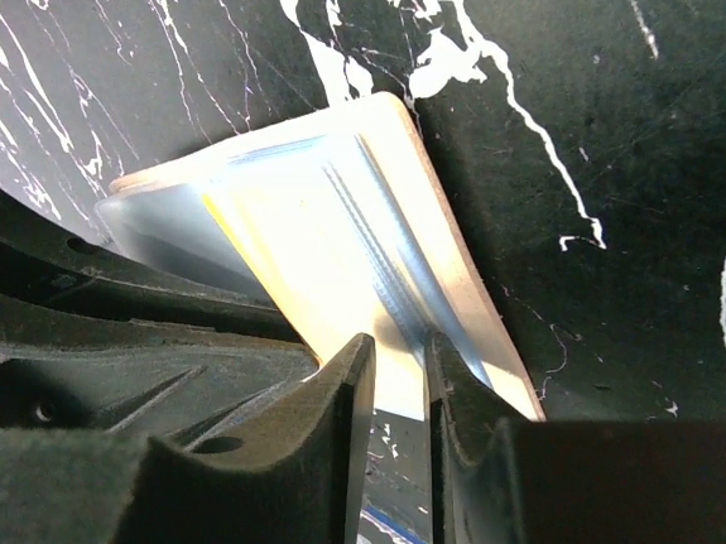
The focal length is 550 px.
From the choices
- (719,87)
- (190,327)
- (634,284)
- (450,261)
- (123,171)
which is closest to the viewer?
(719,87)

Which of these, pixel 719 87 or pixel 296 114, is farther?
pixel 296 114

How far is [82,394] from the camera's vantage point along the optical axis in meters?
0.175

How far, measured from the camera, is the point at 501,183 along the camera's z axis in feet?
0.368

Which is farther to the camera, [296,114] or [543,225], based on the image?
[296,114]

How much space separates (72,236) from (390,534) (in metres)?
0.232

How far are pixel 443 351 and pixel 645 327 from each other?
4.3 centimetres

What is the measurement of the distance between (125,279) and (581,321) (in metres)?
0.140

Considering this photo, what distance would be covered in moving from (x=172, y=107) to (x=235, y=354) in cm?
8.4

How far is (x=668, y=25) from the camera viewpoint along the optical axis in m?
0.075

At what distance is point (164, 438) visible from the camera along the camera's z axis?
191mm

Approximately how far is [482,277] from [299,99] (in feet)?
0.211

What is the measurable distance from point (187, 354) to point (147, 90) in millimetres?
92

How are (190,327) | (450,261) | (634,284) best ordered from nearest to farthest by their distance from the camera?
(634,284) → (450,261) → (190,327)

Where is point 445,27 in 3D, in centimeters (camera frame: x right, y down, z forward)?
(1.5, -4.5, 10.1)

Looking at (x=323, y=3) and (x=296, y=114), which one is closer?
(x=323, y=3)

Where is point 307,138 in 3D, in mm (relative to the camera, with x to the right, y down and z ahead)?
(-13, -32, 135)

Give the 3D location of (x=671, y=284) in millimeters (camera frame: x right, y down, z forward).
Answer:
(59, 2, 98)

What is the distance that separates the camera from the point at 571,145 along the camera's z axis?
3.79 inches

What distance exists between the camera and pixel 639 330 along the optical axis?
109 mm

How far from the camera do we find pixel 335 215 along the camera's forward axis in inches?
5.49

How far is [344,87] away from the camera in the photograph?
0.128 m

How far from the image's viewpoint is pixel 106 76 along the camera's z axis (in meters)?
0.208
